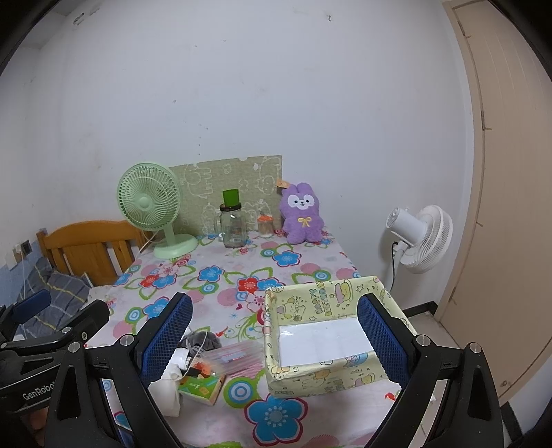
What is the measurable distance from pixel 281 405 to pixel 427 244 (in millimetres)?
709

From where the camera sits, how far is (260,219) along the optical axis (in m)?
0.722

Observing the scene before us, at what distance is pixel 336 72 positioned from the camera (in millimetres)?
605

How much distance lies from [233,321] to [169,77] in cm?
85.3

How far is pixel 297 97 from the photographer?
0.648m

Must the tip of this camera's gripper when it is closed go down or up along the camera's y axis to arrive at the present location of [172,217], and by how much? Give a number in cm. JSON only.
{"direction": "up", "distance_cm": 9.3}

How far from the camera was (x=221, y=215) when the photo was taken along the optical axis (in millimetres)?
675

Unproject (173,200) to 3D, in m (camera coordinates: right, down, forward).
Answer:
(-0.294, -0.105, 0.566)

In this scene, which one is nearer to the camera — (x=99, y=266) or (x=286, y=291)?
(x=286, y=291)

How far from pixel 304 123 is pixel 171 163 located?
51.5 centimetres

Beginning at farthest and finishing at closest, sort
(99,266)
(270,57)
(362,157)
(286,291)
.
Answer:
1. (99,266)
2. (362,157)
3. (270,57)
4. (286,291)

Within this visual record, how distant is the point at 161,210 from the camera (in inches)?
22.09

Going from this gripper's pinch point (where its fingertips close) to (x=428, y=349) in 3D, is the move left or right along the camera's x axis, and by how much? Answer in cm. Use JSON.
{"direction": "right", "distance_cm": 5.8}

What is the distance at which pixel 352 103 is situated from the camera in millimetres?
660

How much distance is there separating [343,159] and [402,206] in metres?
0.364

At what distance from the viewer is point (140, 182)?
0.510 m

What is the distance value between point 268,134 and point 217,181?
256 millimetres

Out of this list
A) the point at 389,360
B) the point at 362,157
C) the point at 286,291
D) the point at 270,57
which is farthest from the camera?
the point at 362,157

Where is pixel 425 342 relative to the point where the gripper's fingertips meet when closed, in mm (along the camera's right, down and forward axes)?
(59, 6, -68)

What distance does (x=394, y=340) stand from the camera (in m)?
0.069

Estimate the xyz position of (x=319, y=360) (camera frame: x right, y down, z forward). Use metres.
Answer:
(0.072, 0.199, 0.293)

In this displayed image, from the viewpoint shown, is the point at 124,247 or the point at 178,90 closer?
the point at 178,90

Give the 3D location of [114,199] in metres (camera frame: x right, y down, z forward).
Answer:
(-0.699, -0.161, 0.730)

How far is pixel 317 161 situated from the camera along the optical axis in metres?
0.748

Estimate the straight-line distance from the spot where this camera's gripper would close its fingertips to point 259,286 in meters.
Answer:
0.383

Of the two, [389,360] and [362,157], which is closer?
[389,360]

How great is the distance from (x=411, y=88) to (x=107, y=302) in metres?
1.358
